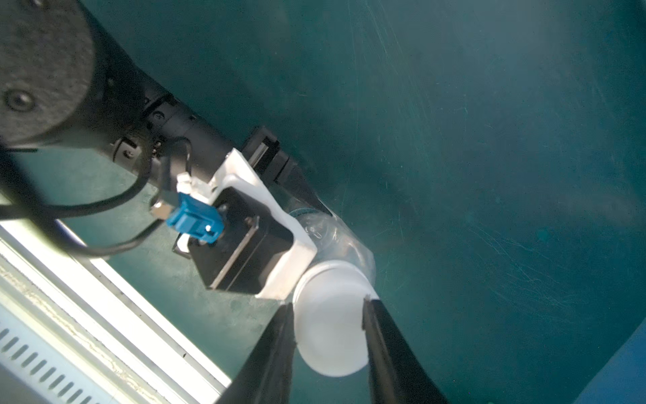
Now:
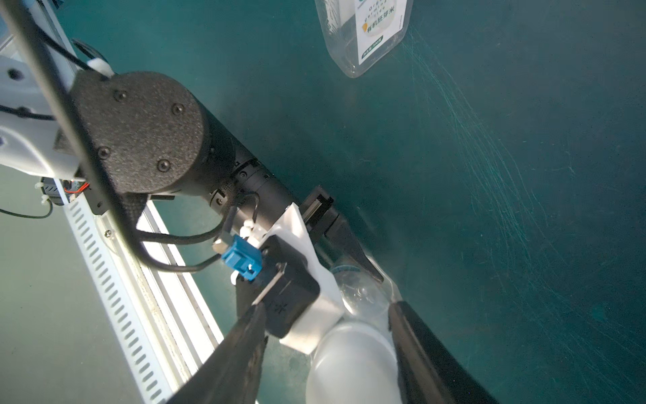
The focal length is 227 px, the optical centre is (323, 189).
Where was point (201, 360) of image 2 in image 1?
[120, 330]
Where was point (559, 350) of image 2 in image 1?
[445, 247]
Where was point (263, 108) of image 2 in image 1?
[162, 14]
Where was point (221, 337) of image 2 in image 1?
[145, 301]
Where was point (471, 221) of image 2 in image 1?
[394, 154]
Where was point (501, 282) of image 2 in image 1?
[413, 203]
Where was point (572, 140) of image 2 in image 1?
[468, 84]
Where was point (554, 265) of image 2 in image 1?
[448, 186]
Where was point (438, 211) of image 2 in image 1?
[368, 146]
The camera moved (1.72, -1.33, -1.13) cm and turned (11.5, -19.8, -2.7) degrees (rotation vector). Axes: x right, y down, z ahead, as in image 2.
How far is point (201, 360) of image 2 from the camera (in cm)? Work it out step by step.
Match in image 1: (120, 330)
Lens distortion: small, but non-square pixels can throw off triangulation
Estimated depth ≈ 27.5 cm
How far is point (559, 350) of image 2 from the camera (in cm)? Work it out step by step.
Match in image 1: (445, 247)
Lens distortion: small, but non-square pixels can throw off triangulation
Estimated depth ≈ 21.4 cm
